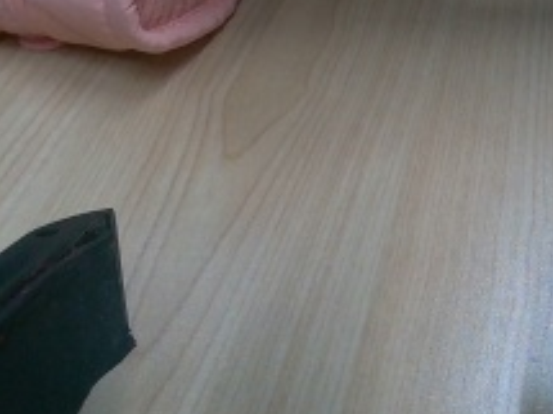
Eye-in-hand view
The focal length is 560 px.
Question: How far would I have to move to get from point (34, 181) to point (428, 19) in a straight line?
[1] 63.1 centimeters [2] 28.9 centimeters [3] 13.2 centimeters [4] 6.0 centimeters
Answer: [3] 13.2 centimeters

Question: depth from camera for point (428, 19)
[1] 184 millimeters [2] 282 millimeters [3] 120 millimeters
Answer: [1] 184 millimeters

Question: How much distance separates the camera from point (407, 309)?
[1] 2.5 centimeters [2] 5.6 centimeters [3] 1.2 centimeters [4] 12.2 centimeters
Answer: [4] 12.2 centimeters

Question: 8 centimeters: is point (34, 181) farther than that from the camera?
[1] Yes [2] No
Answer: [1] Yes

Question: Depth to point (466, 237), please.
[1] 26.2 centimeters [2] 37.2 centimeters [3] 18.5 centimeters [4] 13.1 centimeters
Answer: [4] 13.1 centimeters

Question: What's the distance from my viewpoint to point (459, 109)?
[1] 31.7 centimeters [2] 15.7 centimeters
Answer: [2] 15.7 centimeters

